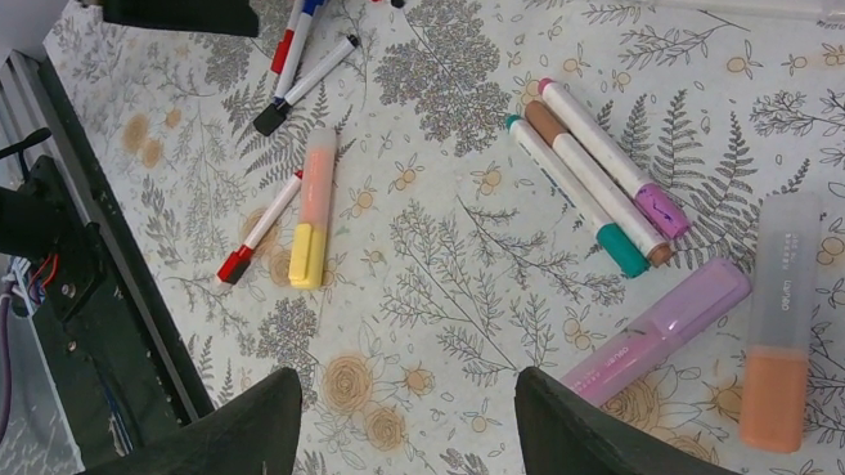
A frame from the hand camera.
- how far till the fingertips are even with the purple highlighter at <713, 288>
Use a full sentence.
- The approach depth from the fingertips to the purple highlighter at <713, 288> is about 0.094 metres.
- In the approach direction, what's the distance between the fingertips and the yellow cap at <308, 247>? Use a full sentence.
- In the gripper's forward direction, the gap from the tips to the yellow cap at <308, 247> measures 0.201 metres.
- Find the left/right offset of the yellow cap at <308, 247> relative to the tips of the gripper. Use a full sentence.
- Taken left-right from the claw, the yellow cap at <308, 247> is located 0.071 metres left.
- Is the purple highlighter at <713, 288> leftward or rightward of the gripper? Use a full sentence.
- Relative to the end effector, the purple highlighter at <713, 288> falls on the right.
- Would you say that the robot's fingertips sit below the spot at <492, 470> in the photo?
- No.
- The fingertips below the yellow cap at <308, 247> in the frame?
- Yes.
